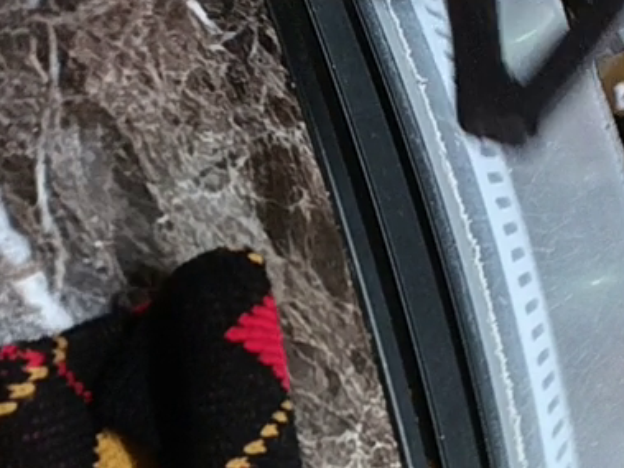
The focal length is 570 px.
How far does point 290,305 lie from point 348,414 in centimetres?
3.0

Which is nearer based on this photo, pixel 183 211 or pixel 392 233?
pixel 183 211

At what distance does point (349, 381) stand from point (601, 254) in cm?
27.9

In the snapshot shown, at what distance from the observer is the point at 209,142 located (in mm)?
121

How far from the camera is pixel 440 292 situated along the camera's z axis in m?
0.17

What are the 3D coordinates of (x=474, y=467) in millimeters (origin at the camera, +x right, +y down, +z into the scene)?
(54, 73, 166)

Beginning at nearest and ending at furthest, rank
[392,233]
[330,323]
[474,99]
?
[474,99] < [330,323] < [392,233]

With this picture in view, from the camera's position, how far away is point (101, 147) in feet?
0.33

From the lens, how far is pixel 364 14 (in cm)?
19.1

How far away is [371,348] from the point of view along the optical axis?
0.14 meters

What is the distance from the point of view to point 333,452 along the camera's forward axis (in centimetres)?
12.3

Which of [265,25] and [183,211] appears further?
[265,25]

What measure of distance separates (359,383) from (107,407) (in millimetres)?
72

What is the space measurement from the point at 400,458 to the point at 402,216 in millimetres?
70

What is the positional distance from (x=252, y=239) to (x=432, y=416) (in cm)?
7.8

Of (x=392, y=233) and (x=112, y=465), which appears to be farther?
(x=392, y=233)

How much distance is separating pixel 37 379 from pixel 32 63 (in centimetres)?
5.9

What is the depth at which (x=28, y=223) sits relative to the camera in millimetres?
86

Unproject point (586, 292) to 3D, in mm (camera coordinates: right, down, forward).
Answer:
(155, 29, 292)

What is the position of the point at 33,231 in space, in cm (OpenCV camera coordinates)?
(-4.6, -0.1, 8.6)

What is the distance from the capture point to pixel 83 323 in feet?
0.28

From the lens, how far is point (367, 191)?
0.526 feet

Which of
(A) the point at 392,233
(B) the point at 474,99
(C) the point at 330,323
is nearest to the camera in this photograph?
(B) the point at 474,99
